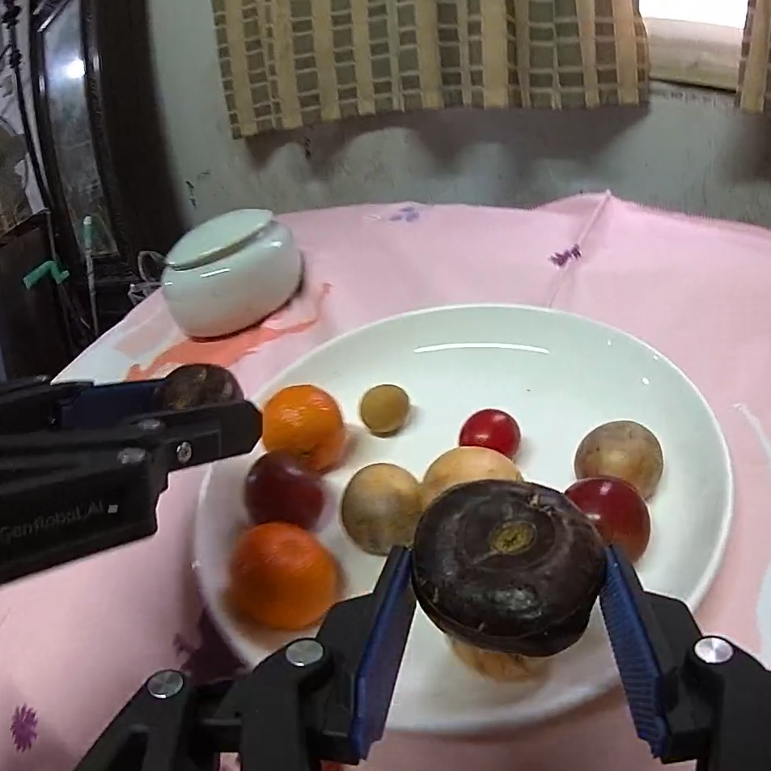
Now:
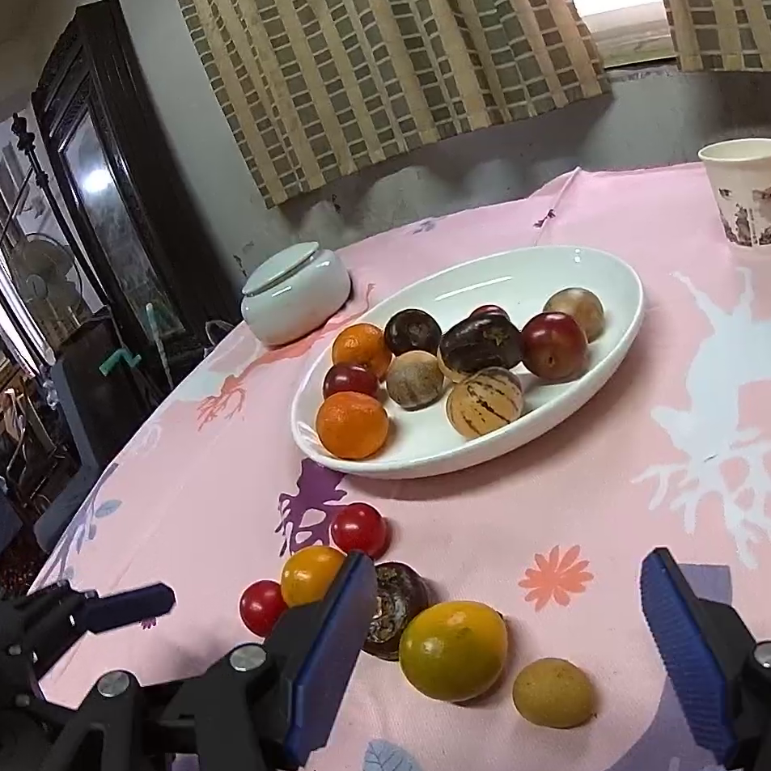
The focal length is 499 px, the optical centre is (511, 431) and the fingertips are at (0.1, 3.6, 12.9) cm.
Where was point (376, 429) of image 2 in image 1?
[320, 592]
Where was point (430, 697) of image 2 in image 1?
out of view
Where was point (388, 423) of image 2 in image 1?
[337, 576]
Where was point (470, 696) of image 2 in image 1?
out of view
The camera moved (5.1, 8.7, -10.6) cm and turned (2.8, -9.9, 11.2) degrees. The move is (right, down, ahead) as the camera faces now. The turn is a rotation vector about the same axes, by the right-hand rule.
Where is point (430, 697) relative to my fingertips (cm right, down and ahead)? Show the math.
In image 1: out of view, so can't triangulate
Depth ≈ 16.7 cm
Right of the camera ≈ -3.1 cm
Down from the camera ≈ 10.0 cm
From the fingertips = (right, down, depth) - fingertips = (-3.1, 10.0, 16.7) - (0.1, 3.6, 12.9) = (-3.2, 6.4, 3.8) cm
Is that point where the fingertips would close? no
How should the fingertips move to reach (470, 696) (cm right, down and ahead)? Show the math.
In image 1: out of view, so can't triangulate
Depth ≈ 16.3 cm
Right of the camera ≈ -1.5 cm
Down from the camera ≈ 9.7 cm
From the fingertips = (right, down, depth) - fingertips = (-1.5, 9.7, 16.3) - (0.1, 3.6, 12.9) = (-1.6, 6.1, 3.4) cm
Is that point where the fingertips would close? no
